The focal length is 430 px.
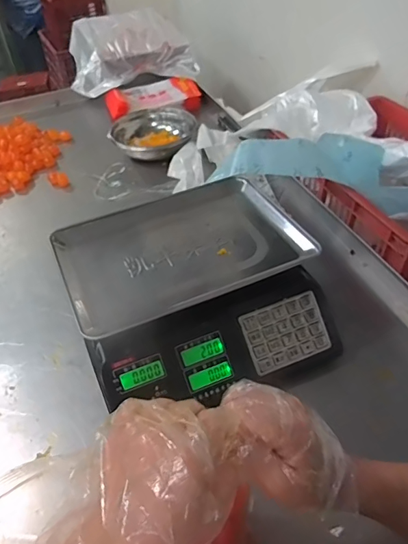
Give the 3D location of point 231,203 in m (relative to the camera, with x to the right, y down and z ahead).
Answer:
(0.043, -0.109, 0.706)

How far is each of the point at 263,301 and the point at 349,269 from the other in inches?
11.49

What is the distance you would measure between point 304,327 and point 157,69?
43.96 inches

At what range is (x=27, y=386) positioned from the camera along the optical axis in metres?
0.62

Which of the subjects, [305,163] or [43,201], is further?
[43,201]

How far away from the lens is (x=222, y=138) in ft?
3.46

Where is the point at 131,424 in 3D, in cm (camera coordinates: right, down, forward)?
(-4.8, 10.0, 27.8)

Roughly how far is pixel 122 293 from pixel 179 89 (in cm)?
90.5

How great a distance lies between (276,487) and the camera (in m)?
0.30

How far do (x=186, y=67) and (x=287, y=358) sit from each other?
1130 millimetres

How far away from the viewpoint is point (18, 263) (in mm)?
817

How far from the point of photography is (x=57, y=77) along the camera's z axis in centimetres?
248.6

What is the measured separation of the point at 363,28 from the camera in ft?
3.62

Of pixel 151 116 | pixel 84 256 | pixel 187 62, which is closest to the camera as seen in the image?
pixel 84 256

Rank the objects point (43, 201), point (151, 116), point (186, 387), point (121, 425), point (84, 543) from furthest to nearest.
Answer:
point (151, 116)
point (43, 201)
point (186, 387)
point (121, 425)
point (84, 543)

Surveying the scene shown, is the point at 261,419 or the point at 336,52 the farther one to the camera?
the point at 336,52

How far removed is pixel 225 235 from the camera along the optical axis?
652mm

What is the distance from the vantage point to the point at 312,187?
34.73 inches

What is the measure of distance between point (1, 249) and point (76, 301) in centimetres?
39.7

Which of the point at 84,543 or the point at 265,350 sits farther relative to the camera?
the point at 265,350

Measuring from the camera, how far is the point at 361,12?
1.10 meters

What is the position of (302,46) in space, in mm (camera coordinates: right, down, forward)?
(299, -688, 1383)

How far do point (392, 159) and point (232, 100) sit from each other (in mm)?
1340
